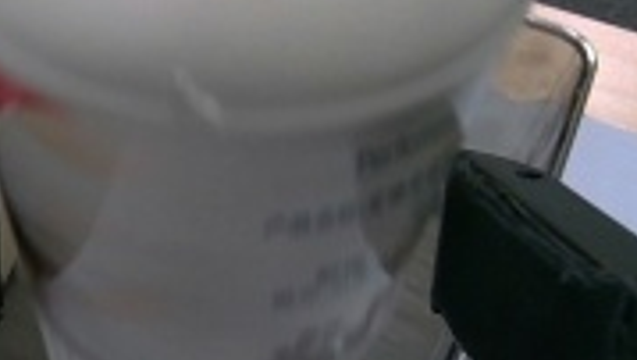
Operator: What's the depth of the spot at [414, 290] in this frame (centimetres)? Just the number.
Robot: 24.9
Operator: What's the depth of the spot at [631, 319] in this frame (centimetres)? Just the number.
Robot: 7.6
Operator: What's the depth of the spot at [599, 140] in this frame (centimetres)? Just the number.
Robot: 29.8
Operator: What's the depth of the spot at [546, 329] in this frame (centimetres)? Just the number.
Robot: 8.5
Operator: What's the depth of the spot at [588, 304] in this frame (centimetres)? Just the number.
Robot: 7.9
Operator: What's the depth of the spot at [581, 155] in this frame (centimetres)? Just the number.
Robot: 29.3
